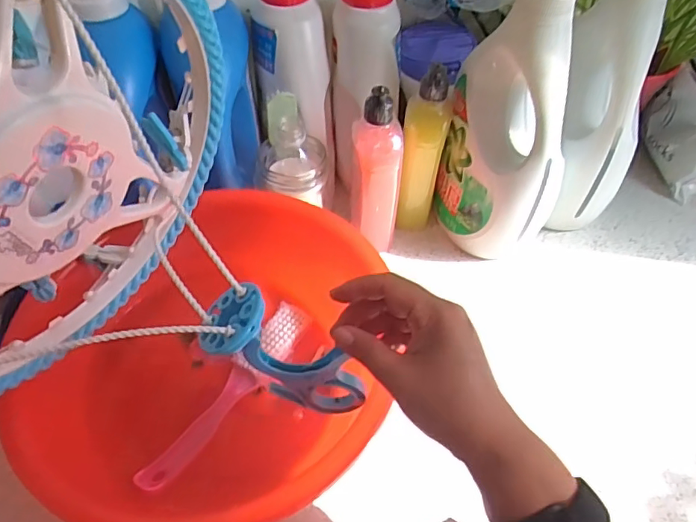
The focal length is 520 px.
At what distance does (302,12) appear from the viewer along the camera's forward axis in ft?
1.923

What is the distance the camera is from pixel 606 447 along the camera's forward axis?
53.0cm

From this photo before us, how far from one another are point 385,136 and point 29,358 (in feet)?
1.264

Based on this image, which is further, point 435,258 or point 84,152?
point 435,258

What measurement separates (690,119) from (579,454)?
18.61 inches

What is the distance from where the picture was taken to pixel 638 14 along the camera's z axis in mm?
515

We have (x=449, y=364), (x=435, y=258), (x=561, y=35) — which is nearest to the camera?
(x=449, y=364)

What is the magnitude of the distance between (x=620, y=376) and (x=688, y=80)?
413mm

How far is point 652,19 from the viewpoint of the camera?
0.513 metres

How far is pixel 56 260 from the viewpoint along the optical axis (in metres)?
0.378

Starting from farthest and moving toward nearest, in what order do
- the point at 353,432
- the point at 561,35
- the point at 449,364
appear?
the point at 561,35 → the point at 353,432 → the point at 449,364

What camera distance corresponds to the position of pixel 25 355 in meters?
0.410

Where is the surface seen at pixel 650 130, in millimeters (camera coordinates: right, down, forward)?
(430, -186, 742)

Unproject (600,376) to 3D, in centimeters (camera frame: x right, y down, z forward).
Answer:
(27.6, 12.6, 56.9)

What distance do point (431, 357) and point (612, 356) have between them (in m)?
0.359

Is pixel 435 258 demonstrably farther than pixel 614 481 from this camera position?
Yes

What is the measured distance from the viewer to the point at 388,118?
1.754 feet

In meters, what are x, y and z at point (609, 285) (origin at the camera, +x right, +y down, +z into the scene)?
(0.318, 0.030, 0.635)

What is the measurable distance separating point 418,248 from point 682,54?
43.0cm

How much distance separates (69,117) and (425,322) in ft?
0.816

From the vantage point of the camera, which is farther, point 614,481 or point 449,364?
point 614,481

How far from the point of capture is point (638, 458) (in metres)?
0.512

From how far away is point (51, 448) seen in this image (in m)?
0.410
